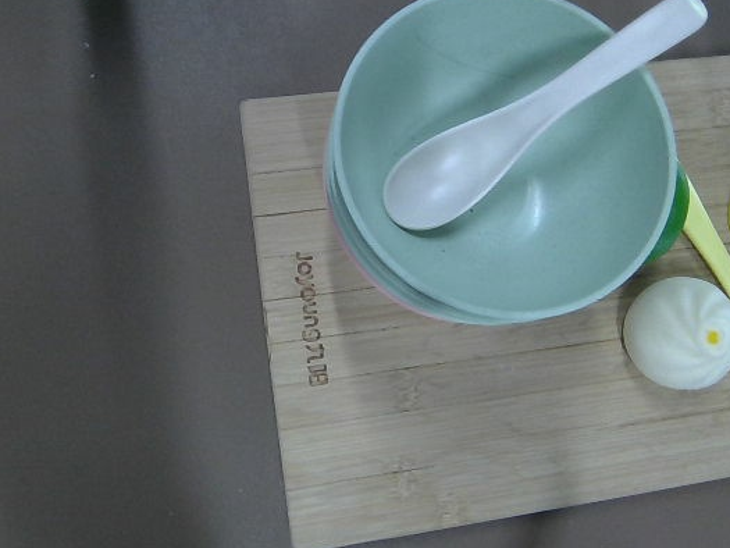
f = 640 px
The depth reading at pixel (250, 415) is thirty-four centimetres.
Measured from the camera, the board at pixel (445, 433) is thirty-five centimetres away.
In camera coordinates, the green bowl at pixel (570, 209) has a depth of twenty-nine centimetres.
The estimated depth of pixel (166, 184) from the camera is thirty-four centimetres.
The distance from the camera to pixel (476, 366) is thirty-five centimetres.
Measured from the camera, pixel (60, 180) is thirty-three centimetres away.
